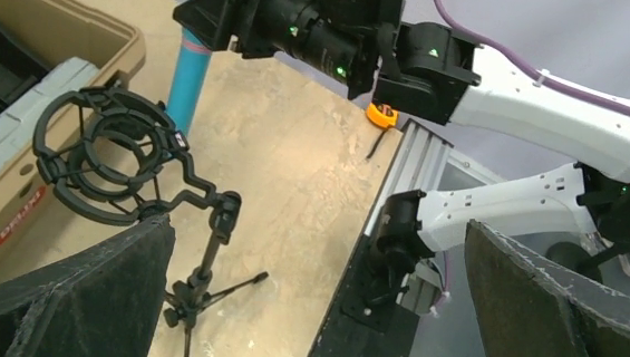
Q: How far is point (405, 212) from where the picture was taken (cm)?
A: 60.9
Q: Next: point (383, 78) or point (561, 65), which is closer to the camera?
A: point (383, 78)
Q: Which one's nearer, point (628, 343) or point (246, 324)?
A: point (628, 343)
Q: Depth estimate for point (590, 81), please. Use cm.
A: 72.0
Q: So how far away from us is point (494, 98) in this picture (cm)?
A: 38.7
